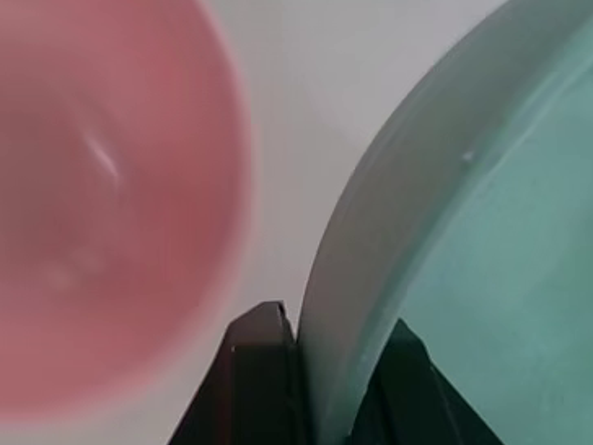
Input: Distance of the spot at pixel <479, 325> from the lens?
Output: ~0.122 m
Input: How much distance separates the camera from the spot at pixel <240, 359>?
Output: ~0.072 m
Input: Compute the depth of the spot at pixel <253, 326> in camera coordinates.
Output: ~0.080 m
Input: How far is the spot at pixel <253, 326> to the spot at pixel <308, 304>?
Output: ~0.007 m
Input: 0.17 m — is the spot at pixel <541, 297> closer than that to the camera?
Output: Yes
Input: Of the two, the spot at pixel <308, 304> and the spot at pixel <134, 149>, which is closest to the camera?
Output: The spot at pixel <308, 304>
